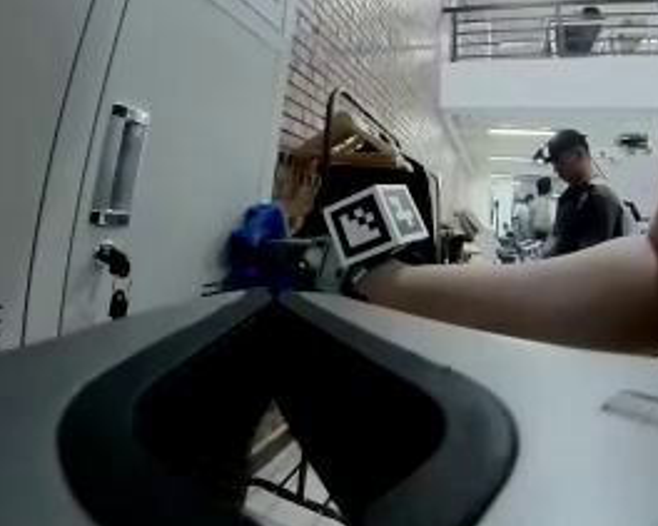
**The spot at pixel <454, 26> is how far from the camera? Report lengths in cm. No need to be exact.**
430

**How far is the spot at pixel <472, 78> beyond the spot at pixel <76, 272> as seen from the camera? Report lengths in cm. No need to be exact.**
400

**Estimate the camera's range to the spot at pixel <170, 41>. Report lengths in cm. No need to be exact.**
29

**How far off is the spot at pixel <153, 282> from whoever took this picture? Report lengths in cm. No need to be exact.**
36

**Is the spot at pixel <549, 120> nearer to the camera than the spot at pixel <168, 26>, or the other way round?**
spot at pixel <168, 26>

